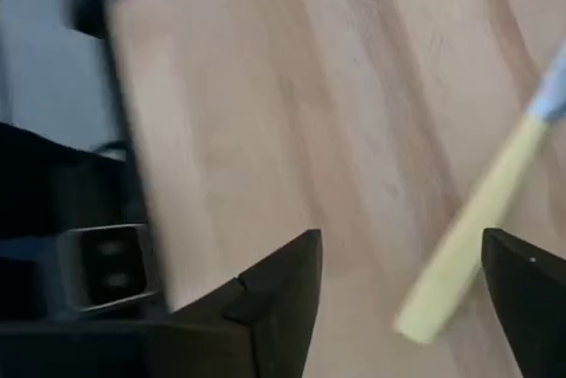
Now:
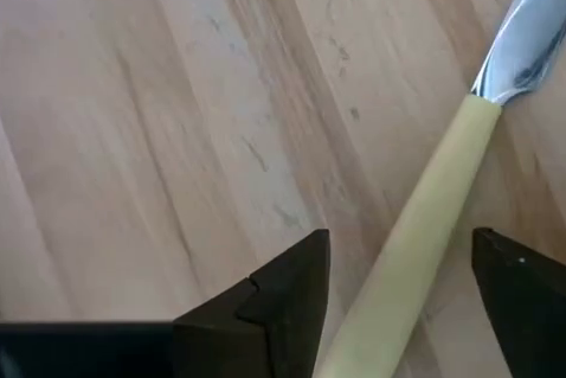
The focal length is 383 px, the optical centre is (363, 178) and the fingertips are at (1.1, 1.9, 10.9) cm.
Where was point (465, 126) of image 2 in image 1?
[518, 142]
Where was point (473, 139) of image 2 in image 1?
[523, 151]
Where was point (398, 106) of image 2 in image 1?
[478, 122]
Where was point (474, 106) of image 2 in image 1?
[525, 128]
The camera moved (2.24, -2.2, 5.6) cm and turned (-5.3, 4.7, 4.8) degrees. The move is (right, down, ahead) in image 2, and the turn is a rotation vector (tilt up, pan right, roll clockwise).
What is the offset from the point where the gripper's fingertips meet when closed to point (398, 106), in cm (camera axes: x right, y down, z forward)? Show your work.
Same point in image 1: (478, 122)
Lens distortion: small
With the camera's turn undone = (478, 122) rotated by (5.3, -4.7, -4.8) degrees = (440, 79)
Shift in x = 440 − 398 = 42 px
Pixels from centre = 440 − 363 = 77 px
Depth = (focal length × move right − pixels from centre × move ahead) / shift = (383 × 2.24 − 77 × 5.6) / 42 = (857.92 − 431.2) / 42 = 426.72 / 42 = 10.2 cm
Right of the camera = (x − centre x) × depth / focal length = (398 − 363) × 10.2 / 383 = 0.9 cm
Down from the camera = (y − centre y) × depth / focal length = (106 − 178) × 10.2 / 383 = -1.9 cm
Offset = (right, down, depth) − fingertips = (0.9, -1.9, 10.2) − (1.1, 1.9, 10.9) = (-0.2, -3.8, -0.7) cm
Would the fingertips close on that exact spot? no
